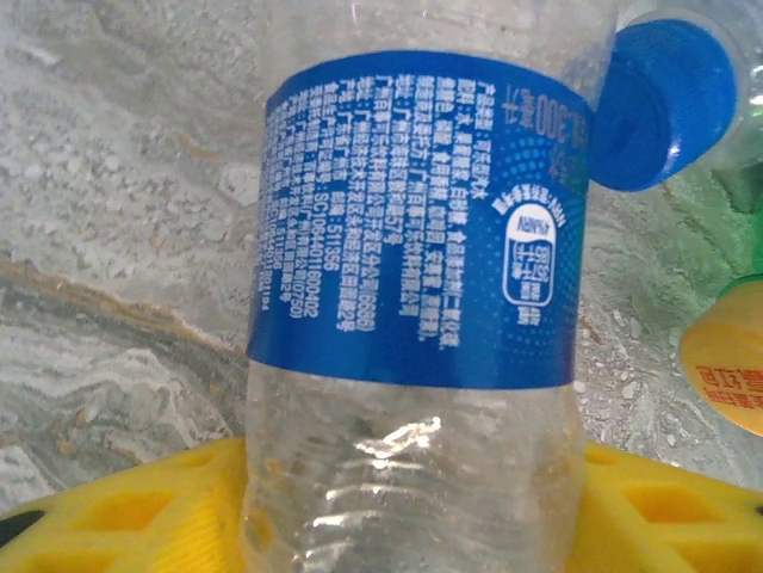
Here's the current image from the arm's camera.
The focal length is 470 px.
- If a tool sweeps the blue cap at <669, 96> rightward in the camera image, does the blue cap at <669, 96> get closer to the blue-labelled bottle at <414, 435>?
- no
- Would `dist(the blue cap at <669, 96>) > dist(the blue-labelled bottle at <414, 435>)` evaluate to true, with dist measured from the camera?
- yes
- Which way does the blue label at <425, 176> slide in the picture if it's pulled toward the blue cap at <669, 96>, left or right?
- right
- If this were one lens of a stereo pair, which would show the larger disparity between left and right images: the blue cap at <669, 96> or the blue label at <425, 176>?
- the blue label
